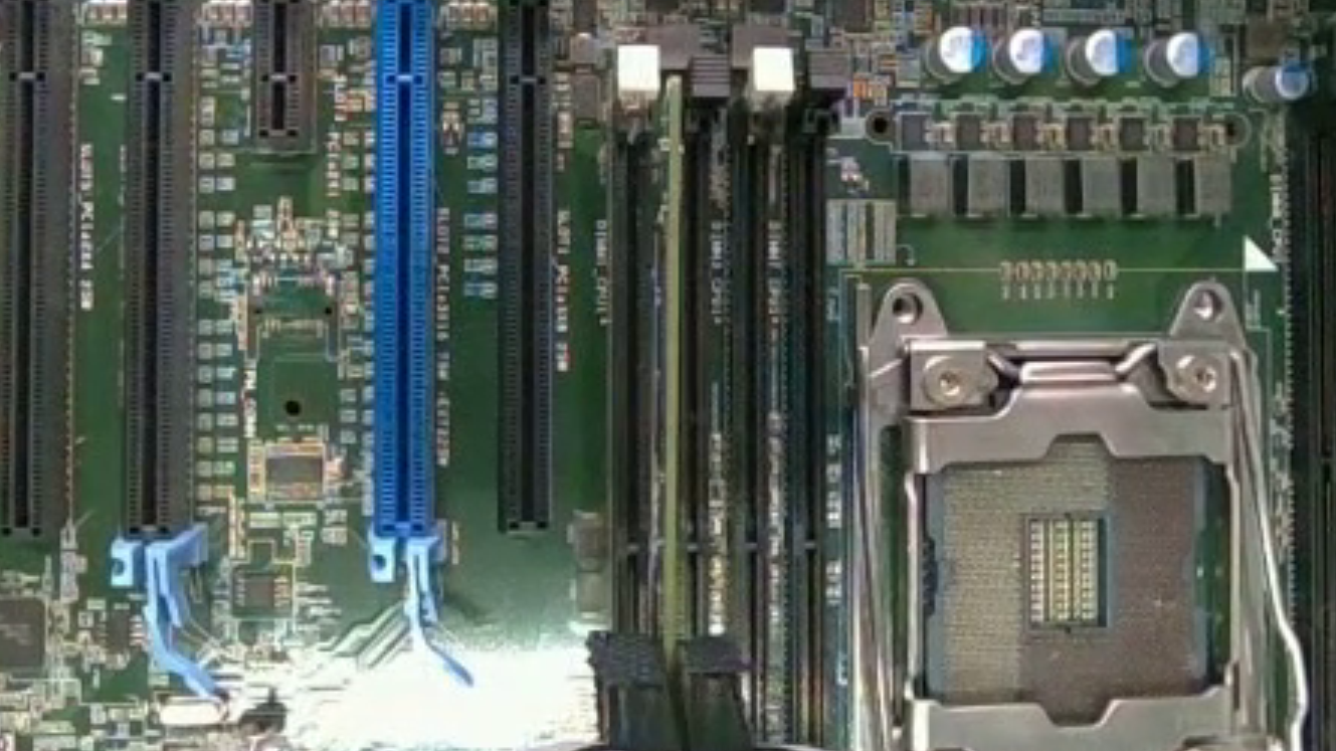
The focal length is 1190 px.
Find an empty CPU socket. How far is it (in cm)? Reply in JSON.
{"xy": [1069, 553], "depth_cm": 21.1}
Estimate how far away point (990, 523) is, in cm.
21.0
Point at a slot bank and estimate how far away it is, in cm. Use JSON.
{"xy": [788, 369], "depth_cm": 20.9}
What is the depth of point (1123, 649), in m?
0.211
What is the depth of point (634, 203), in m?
0.208
